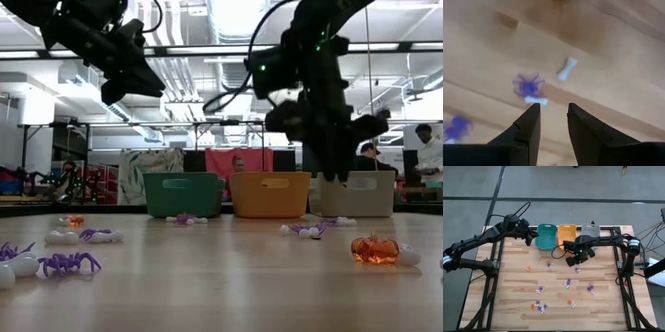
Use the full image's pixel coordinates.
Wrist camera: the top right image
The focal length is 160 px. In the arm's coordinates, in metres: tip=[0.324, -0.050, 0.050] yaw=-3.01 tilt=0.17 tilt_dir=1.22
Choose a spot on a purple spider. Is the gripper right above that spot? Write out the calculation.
Purple spider: at (527, 86)
Going straight down, the gripper lands at: (557, 76)
Error right in the picture ~ -0.030 m
Error up in the picture ~ -0.011 m
Picture right, in the arm's axes = (cos(yaw), sin(yaw)) = (cos(-3.01), sin(-3.01)) = (-0.991, -0.131)
Picture up, in the arm's axes = (-sin(yaw), cos(yaw)) = (0.131, -0.991)
Move = error right * picture right + error up * picture up = -0.030 * (-0.991, -0.131) + (-0.011) * (0.131, -0.991) = (0.028, 0.015) m
Target = tip + move = (0.324, -0.050) + (0.028, 0.015) = (0.352, -0.035) m
Length of the move = sqrt(0.028**2 + 0.015**2) = 0.032 m
Lined up (within 0.02 m)? 0.032 >= 0.02, so no
